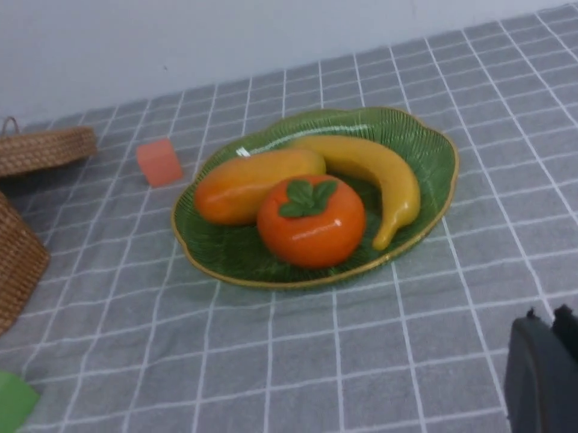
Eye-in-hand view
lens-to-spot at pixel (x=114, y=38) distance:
0.747 meters
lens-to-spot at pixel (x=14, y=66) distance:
0.777 meters
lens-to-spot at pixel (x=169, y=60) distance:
0.766 meters
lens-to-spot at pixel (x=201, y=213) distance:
0.474 meters
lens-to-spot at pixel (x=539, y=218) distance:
0.414 meters
